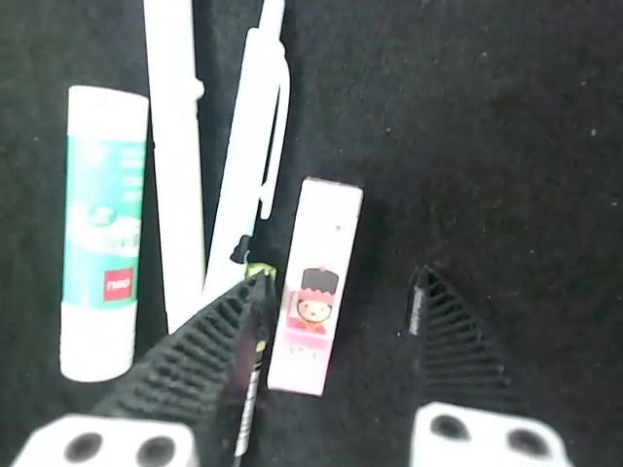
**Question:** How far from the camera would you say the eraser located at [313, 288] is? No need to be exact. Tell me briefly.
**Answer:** I'd estimate 12 cm.

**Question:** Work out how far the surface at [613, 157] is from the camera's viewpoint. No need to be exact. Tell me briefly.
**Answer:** Close to 12 cm.

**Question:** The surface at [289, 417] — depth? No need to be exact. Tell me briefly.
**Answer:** Roughly 14 cm.

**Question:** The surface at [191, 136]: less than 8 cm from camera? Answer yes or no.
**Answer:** No

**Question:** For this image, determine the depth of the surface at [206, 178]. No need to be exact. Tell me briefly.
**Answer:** It's roughly 13 cm from the lens.

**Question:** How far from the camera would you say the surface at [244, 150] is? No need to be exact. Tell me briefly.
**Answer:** About 12 cm.

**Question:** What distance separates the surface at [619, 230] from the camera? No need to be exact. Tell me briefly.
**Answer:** The camera is 12 cm from the surface at [619, 230].

